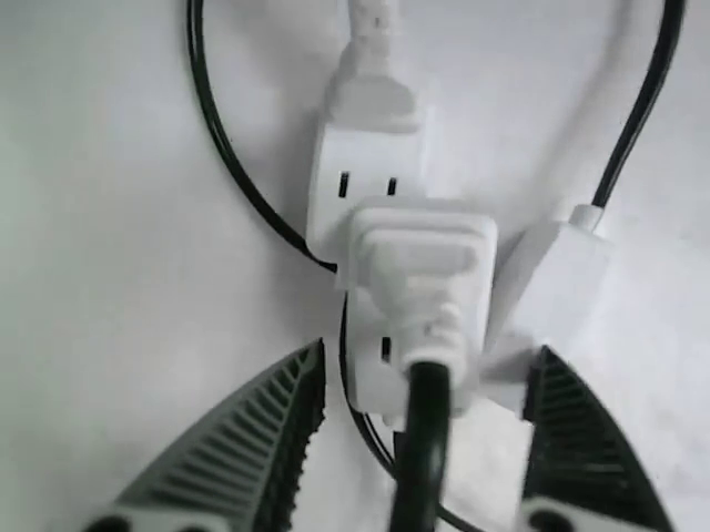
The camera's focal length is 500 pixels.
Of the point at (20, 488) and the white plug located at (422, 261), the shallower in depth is the white plug located at (422, 261).
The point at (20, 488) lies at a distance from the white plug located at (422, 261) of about 16.7 centimeters.
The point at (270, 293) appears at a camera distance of 16.2 centimeters.
